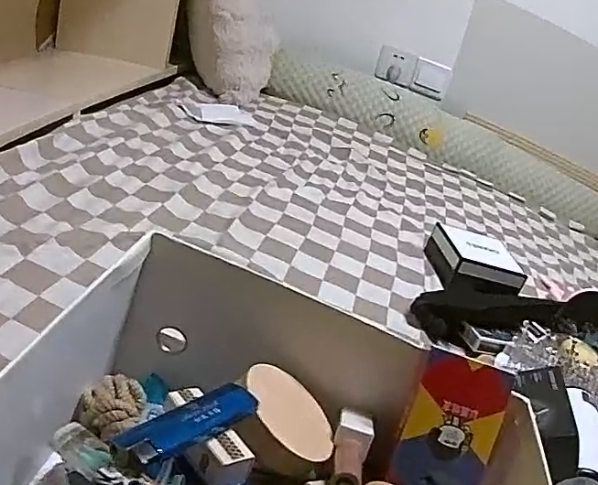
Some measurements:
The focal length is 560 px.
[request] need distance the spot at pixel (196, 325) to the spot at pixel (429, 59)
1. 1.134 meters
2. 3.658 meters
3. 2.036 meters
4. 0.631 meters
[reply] 1. 1.134 meters
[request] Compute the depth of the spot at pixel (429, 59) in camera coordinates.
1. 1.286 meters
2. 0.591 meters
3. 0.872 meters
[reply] 1. 1.286 meters
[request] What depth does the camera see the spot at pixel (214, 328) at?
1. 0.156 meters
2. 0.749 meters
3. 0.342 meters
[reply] 3. 0.342 meters
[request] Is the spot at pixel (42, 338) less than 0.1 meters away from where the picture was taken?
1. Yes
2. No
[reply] 2. No
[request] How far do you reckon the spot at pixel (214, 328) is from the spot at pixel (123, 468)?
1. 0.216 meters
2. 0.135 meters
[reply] 2. 0.135 meters
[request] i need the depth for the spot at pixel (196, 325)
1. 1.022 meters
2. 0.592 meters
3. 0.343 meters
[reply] 3. 0.343 meters
